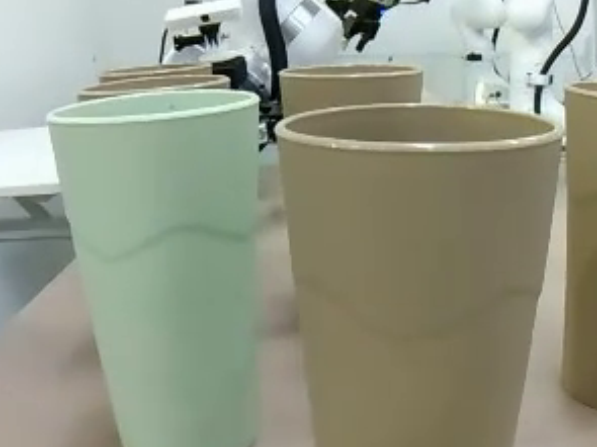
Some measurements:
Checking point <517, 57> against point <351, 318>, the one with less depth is point <351, 318>.
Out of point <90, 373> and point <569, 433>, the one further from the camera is point <90, 373>.
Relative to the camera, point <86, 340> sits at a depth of 460 mm.
